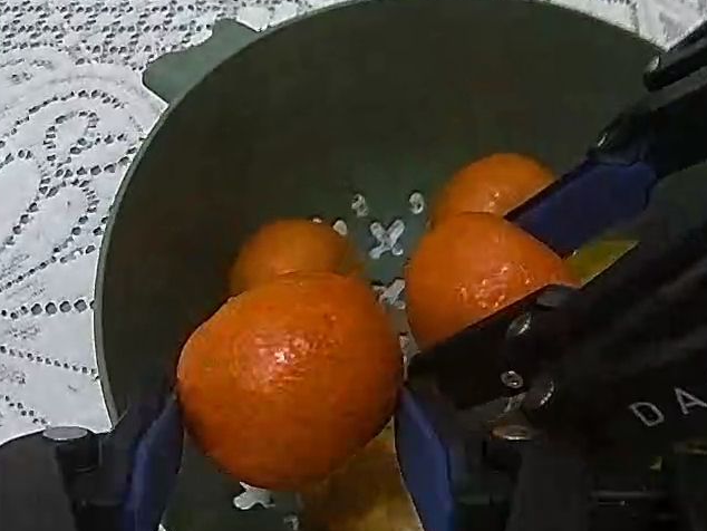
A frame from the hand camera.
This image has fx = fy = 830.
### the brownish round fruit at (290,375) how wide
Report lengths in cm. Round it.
Just about 4 cm.

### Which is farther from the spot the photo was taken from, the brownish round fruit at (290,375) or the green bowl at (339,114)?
The green bowl, it's more distant.

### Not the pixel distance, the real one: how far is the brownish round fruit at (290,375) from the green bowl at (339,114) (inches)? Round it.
About 5 in apart.

